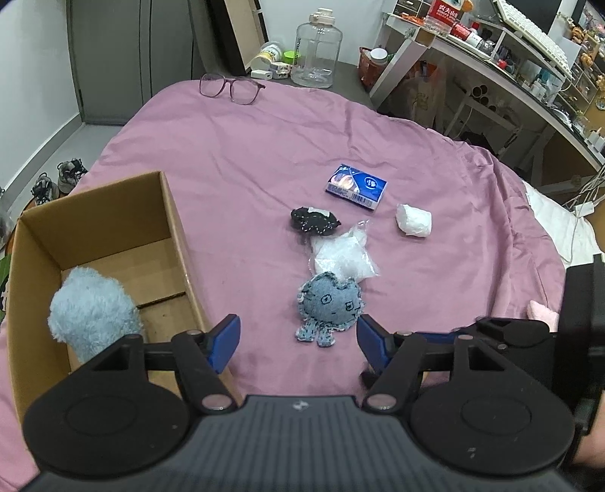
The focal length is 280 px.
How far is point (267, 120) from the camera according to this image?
0.440 metres

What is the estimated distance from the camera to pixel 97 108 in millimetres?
1051

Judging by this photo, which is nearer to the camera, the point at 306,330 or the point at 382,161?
the point at 306,330

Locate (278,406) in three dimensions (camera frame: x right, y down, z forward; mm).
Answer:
(-5, 35, 57)

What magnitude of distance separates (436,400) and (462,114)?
105.7 centimetres

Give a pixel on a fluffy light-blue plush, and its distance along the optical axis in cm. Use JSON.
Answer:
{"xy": [91, 310], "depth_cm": 15.5}

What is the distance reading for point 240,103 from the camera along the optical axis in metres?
0.463

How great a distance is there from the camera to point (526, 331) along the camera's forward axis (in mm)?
162

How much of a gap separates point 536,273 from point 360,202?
0.350 m

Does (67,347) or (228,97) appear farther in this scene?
(228,97)

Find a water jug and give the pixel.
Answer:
[317, 47]

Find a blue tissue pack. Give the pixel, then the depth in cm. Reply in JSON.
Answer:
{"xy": [356, 186], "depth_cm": 36.0}

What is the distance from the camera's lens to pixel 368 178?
37.2 cm

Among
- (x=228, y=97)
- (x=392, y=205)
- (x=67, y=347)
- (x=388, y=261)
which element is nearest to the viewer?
(x=67, y=347)

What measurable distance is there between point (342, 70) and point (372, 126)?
1.627 feet

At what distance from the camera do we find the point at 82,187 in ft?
0.976

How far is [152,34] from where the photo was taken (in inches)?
30.65

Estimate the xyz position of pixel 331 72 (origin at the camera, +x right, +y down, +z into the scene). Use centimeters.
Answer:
(8.5, -47.7, 63.5)

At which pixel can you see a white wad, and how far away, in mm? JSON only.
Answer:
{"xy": [414, 220], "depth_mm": 325}

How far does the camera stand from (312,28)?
540 mm

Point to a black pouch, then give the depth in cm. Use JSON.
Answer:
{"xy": [314, 220], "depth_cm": 30.3}

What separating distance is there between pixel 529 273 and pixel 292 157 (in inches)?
17.59

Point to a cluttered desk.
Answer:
(511,57)
